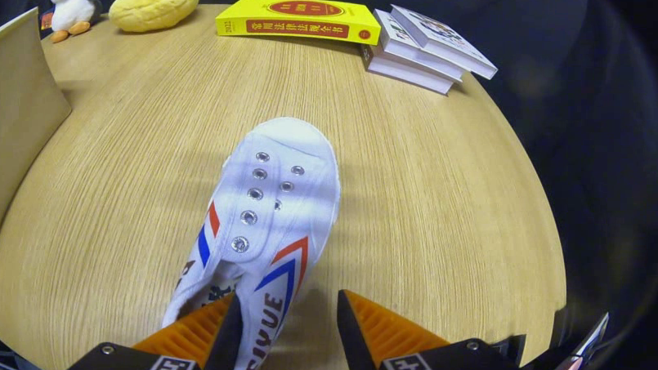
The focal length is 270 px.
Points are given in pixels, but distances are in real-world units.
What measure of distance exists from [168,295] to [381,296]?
0.163 metres

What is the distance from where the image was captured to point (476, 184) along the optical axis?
313 millimetres

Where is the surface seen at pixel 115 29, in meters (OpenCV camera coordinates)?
(-0.421, -0.383, 0.325)

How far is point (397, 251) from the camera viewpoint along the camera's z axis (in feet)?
0.740

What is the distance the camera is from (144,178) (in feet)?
0.638

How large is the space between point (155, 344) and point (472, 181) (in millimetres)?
358

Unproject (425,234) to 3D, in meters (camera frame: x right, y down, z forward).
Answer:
(0.095, 0.054, 0.245)

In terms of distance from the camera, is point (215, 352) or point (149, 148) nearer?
point (215, 352)

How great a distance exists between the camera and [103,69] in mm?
258

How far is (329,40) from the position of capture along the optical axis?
448 mm

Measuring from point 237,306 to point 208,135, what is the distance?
192 mm

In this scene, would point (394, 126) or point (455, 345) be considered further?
point (394, 126)

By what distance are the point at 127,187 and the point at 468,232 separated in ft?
1.127

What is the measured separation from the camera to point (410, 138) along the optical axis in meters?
0.321

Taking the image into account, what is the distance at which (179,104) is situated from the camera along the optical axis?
9.95 inches

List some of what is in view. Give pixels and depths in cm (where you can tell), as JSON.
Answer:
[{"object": "white shoe", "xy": [260, 235]}, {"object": "plush penguin", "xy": [73, 6]}, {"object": "wooden table", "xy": [436, 211], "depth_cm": 26.6}]

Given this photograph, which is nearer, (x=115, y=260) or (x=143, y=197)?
(x=115, y=260)

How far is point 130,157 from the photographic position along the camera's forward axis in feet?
0.660
